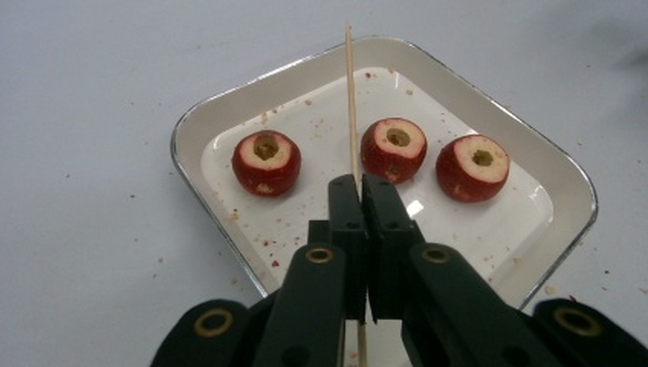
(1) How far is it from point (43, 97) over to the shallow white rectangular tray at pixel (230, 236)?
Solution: approximately 5.4 inches
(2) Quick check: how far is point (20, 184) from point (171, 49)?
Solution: approximately 4.3 inches
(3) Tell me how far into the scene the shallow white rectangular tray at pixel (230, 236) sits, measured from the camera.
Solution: approximately 5.1 inches
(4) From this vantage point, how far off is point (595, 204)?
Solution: approximately 5.6 inches
